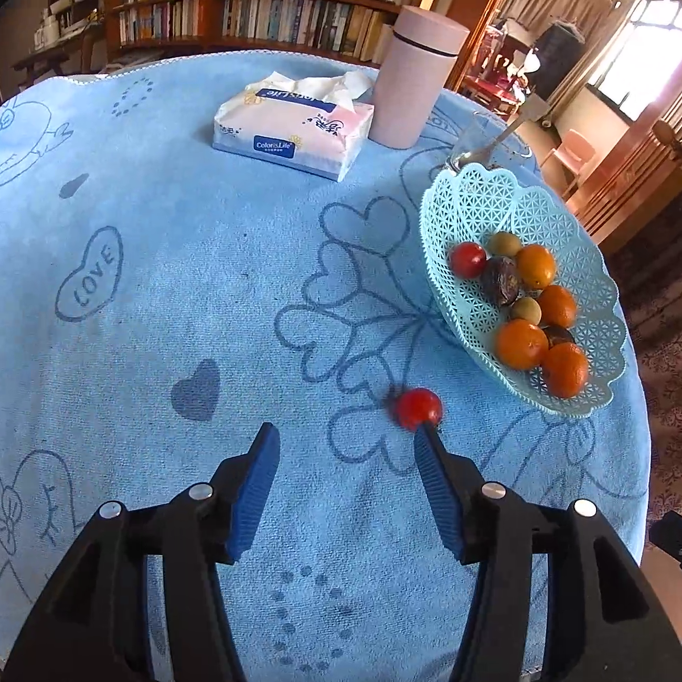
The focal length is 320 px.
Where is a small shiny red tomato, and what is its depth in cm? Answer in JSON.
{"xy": [418, 406], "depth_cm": 18.3}
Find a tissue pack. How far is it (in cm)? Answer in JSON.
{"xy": [307, 124], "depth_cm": 21.1}
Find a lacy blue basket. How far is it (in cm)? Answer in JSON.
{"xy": [470, 204], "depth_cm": 24.6}
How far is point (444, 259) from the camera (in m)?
0.237
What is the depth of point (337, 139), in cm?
21.7
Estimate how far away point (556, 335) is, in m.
0.221
